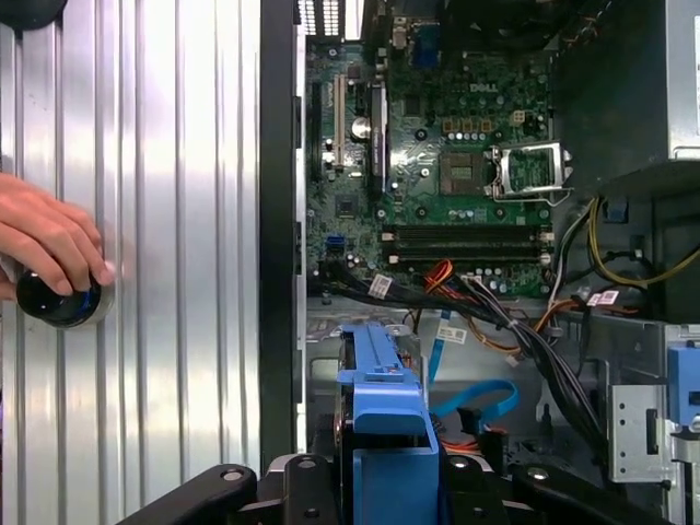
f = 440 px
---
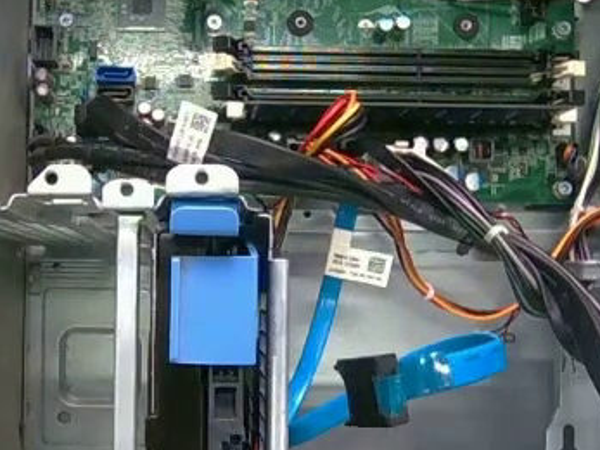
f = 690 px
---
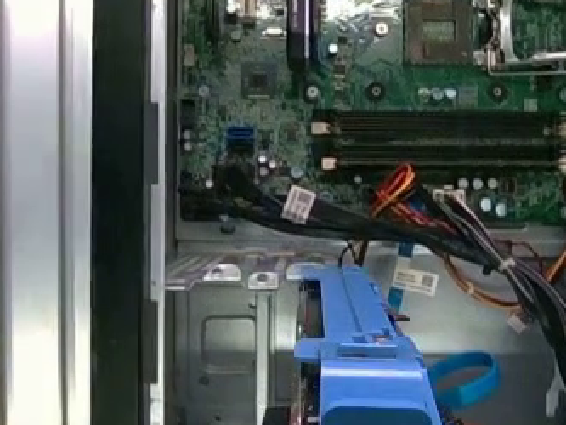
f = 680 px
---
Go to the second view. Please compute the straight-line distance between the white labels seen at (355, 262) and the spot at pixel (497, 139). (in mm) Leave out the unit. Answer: 100
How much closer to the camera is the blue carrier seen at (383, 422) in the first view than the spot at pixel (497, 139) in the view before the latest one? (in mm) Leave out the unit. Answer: 212
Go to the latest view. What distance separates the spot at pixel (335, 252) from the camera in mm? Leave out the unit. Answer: 409
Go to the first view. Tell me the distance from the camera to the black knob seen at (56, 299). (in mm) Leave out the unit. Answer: 373
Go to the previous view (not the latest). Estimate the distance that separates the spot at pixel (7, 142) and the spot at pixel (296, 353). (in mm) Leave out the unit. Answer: 155
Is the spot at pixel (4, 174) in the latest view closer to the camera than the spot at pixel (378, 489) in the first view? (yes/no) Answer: No.
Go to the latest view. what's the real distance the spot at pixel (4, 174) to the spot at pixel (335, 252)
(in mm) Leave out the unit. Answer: 216
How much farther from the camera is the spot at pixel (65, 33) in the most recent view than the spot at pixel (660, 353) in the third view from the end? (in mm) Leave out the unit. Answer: 158
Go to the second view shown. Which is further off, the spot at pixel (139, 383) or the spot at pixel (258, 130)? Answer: spot at pixel (258, 130)
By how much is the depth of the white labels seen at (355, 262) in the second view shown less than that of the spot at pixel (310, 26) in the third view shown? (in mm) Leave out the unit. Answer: 72
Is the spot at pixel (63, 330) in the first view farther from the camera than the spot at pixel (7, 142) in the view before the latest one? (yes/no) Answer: Yes.
